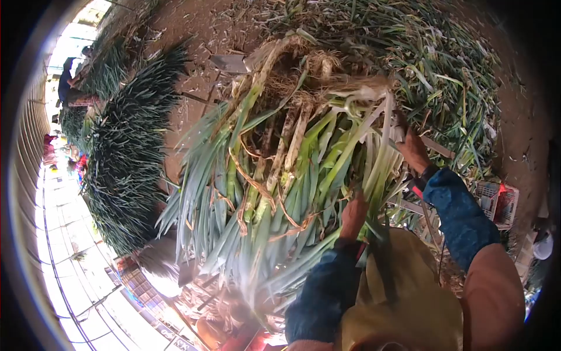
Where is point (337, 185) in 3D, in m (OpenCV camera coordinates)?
(0.162, 0.017, 0.573)

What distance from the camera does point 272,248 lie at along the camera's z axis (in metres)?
0.608

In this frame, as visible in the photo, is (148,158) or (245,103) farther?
(148,158)

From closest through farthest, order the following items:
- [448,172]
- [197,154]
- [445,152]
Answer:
[448,172], [197,154], [445,152]

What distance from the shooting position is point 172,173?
1451mm

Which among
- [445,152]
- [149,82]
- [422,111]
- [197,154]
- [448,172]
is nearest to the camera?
[448,172]

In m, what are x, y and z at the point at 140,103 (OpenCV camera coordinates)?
(-1.212, -0.632, 1.005)

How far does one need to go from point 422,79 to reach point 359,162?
744 mm

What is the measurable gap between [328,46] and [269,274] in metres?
1.244

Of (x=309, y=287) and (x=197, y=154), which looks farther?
(x=197, y=154)

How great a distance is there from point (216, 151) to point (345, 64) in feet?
2.109

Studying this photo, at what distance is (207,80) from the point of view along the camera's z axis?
1.220 metres

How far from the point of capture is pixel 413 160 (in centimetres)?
34.8

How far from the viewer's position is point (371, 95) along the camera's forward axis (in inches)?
20.50

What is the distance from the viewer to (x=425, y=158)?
0.331 m

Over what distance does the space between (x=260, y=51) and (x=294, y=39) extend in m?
0.125

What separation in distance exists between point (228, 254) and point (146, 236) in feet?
4.394

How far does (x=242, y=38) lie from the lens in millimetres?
1093

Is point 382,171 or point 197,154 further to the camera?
point 382,171

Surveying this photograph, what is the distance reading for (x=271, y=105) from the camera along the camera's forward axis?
0.538m

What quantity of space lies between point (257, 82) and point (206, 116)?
51.5 centimetres

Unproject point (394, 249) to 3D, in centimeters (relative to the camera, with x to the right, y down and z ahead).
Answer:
(36.4, 23.6, 49.8)

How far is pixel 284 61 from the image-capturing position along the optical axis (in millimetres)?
521
